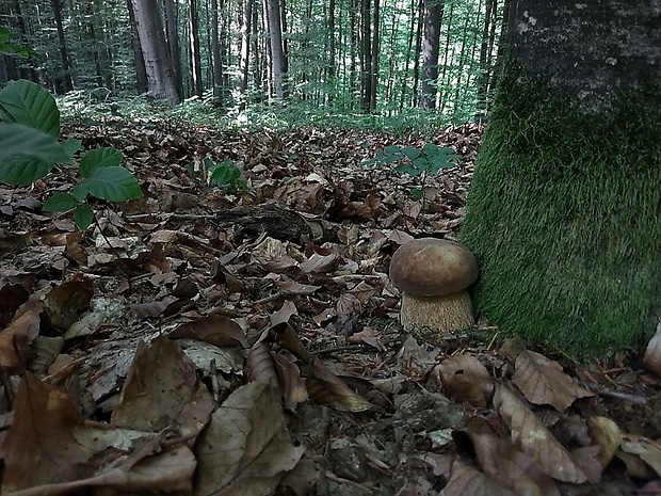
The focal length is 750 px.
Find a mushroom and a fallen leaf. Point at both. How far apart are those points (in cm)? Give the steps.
Mushroom: at (434, 286), depth ≈ 69.2 cm
Fallen leaf: at (535, 437), depth ≈ 55.3 cm
Offset across the image ≈ 11.8 cm
Depth offset = 69.2 - 55.3 = 13.9 cm
Distance = sqrt(offset across the image^2 + depth offset^2) = sqrt(11.8^2 + 13.9^2) = 18.2 cm
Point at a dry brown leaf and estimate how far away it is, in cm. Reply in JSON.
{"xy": [161, 390], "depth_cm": 52.9}
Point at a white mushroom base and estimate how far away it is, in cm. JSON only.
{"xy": [436, 314], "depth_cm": 71.6}
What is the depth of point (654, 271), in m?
0.62
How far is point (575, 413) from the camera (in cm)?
58.9
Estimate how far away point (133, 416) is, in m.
0.52
